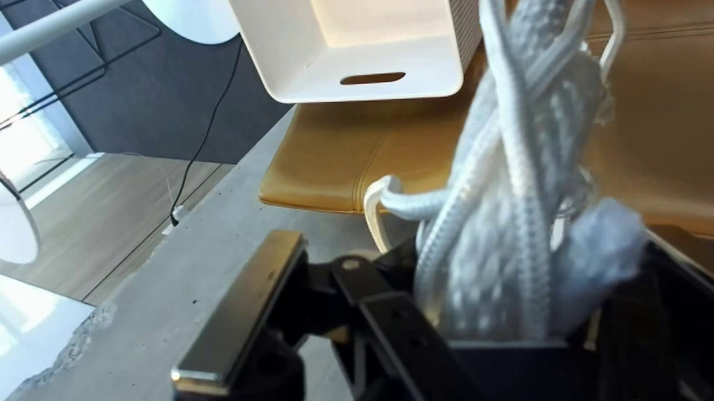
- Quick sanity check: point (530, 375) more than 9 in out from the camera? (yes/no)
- No.
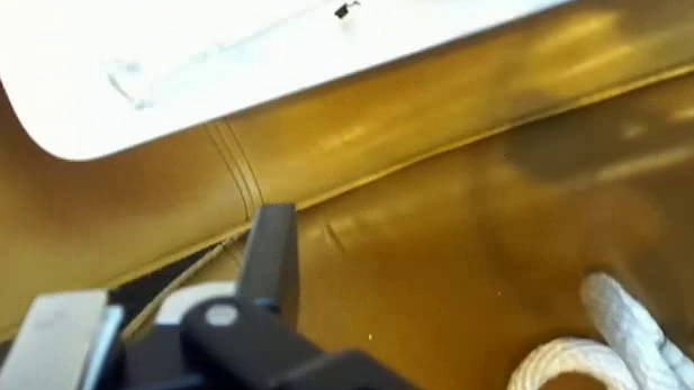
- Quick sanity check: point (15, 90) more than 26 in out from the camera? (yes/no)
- No.
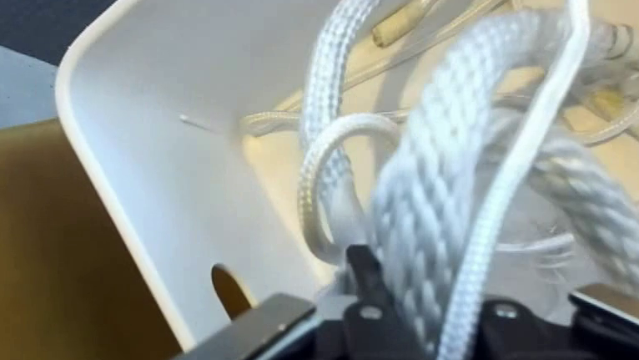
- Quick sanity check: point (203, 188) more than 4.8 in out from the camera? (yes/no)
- Yes.
